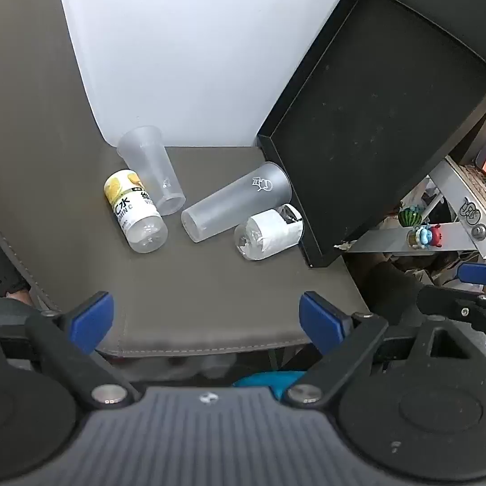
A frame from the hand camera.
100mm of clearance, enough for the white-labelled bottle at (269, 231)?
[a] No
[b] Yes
[b] Yes
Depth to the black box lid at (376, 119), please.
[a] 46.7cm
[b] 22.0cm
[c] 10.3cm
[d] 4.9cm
[a] 46.7cm
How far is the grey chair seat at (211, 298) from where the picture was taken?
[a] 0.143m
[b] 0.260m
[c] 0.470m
[c] 0.470m
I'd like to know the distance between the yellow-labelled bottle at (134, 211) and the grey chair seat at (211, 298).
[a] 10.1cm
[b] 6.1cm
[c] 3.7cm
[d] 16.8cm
[d] 16.8cm
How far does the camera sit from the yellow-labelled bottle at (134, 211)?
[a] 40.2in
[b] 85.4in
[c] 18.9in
[c] 18.9in
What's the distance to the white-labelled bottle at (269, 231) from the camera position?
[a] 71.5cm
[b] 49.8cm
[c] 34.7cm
[b] 49.8cm
